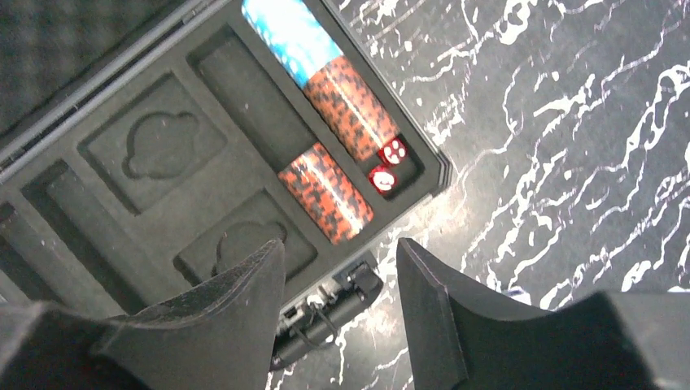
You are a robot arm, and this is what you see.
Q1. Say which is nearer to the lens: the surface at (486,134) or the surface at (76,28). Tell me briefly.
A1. Should be the surface at (76,28).

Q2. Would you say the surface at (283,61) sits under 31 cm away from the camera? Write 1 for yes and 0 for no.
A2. 1

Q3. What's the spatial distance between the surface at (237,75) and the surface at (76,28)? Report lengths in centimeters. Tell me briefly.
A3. Roughly 10.5 cm.

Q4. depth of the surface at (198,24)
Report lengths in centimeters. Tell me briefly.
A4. The surface at (198,24) sits about 24.7 cm away.

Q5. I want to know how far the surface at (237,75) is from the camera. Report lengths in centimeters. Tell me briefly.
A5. The depth is 27.2 cm.

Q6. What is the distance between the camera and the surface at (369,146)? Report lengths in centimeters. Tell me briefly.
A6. Roughly 24.7 cm from the viewpoint.

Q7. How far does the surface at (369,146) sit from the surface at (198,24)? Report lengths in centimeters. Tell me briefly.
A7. 14.9 cm or so.

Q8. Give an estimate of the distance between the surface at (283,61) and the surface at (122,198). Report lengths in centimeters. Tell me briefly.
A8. It comes to 15.7 cm.

